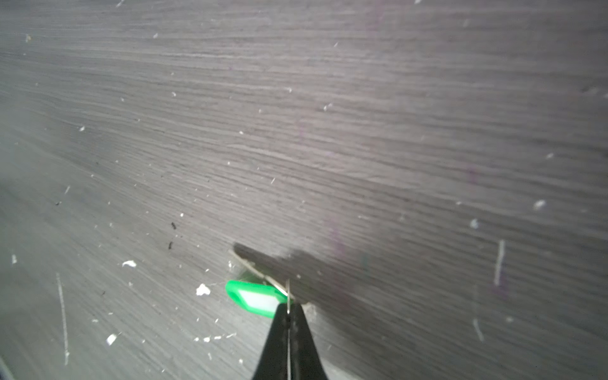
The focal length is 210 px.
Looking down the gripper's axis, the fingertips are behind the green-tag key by 1.5 cm.
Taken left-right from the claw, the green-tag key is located 1.7 cm to the left.
